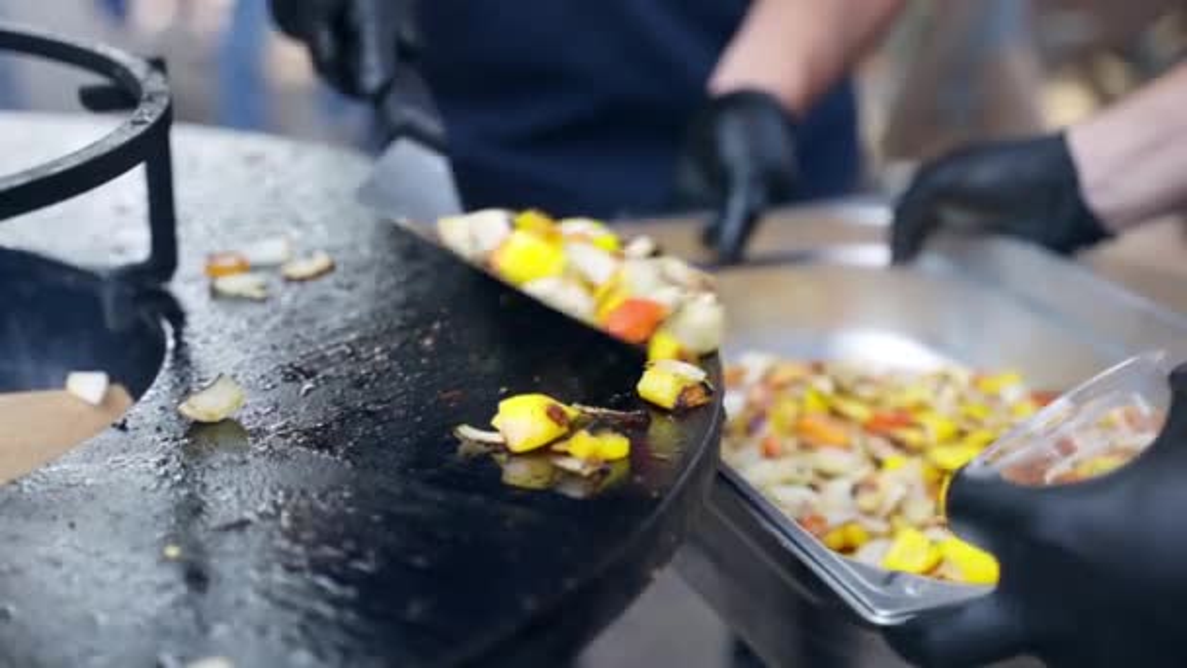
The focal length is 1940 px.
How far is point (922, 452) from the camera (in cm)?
133.8
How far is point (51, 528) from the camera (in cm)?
90.3
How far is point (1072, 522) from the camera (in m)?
0.96
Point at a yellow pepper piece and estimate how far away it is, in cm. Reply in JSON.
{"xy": [532, 420], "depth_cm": 96.3}
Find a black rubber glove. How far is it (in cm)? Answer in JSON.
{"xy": [998, 198], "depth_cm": 156.0}
